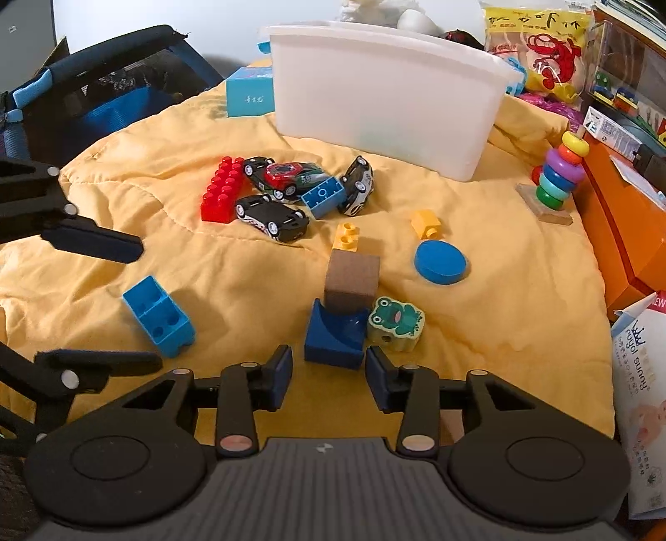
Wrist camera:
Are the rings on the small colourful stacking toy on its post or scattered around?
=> The rings are stacked on the toy's post.
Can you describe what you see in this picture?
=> A black gripper points at a yellow-orange quilted cloth scattered with toy cars, building bricks and blocks, with a white plastic bin behind them and a colourful ring stacker to the right.
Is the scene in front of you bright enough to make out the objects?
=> Yes, the scene is well lit and the objects are easy to make out.
Which has the larger distance to the camera, point x=564, y=386 or point x=453, y=175?
=> Comparing how far point x=564, y=386 and point x=453, y=175 are from the camera, the farther is point x=453, y=175.
How far does the point located at x=96, y=96 lie from the point of view of this shot? Roughly is fine.
=> The point located at x=96, y=96 has a depth from the camera of 515 millimeters.
